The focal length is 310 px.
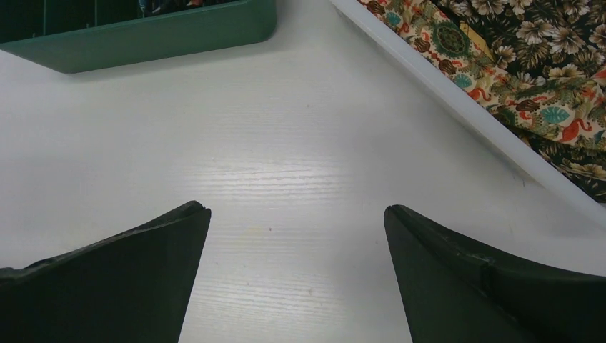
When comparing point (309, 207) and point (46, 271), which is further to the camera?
point (309, 207)

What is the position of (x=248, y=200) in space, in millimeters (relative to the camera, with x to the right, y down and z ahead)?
(-57, 33, 336)

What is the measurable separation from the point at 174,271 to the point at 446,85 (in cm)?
20.9

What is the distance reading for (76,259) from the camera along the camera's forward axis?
73mm

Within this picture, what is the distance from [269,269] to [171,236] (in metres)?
0.232

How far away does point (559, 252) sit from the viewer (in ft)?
0.952

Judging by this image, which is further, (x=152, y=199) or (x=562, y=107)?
(x=152, y=199)

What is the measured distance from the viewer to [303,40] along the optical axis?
35.0 centimetres

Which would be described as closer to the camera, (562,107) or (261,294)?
(562,107)

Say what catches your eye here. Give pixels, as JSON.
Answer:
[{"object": "ties", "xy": [532, 68]}]

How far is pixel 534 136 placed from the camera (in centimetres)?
23.4

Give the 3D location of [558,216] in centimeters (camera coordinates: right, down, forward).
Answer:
(24.9, 4.4, 29.4)

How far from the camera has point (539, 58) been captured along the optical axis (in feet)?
0.892

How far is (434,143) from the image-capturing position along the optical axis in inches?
12.47

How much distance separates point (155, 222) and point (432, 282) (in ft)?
0.318

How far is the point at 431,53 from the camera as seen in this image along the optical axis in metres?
0.302

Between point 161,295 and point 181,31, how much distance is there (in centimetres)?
28.3

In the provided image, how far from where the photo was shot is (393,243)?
0.137 metres
